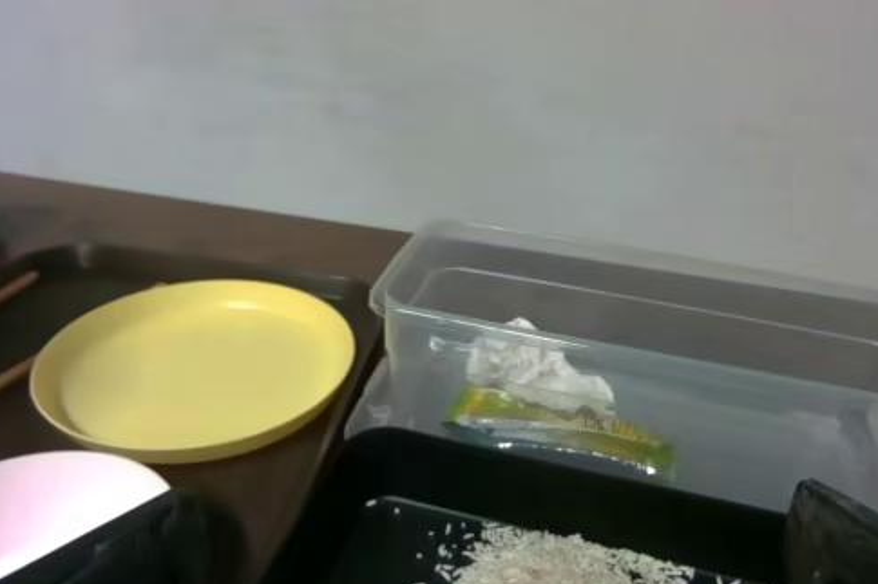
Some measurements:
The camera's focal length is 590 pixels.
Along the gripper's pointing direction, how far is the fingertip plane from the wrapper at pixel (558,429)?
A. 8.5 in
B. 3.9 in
A
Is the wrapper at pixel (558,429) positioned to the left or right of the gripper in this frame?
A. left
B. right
B
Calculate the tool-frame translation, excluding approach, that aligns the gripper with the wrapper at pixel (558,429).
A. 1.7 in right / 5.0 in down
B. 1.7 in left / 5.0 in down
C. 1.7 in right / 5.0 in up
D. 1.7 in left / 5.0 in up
A
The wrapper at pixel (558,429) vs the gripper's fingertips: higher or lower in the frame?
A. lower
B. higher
B
